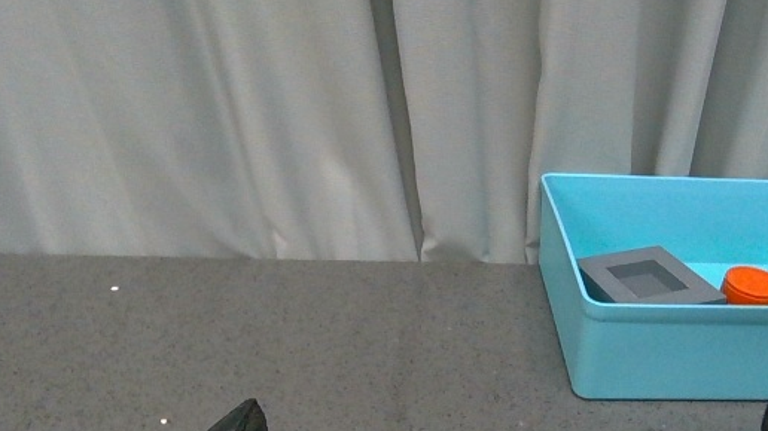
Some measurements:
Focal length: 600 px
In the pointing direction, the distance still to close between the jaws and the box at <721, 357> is 292 millimeters.
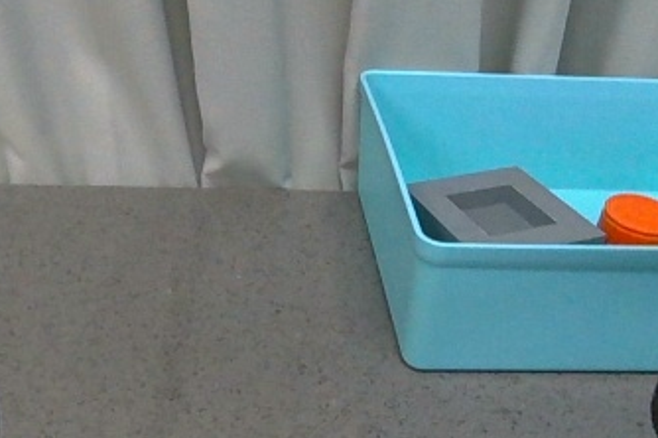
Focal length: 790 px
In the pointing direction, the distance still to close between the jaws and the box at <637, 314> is 293 millimeters.
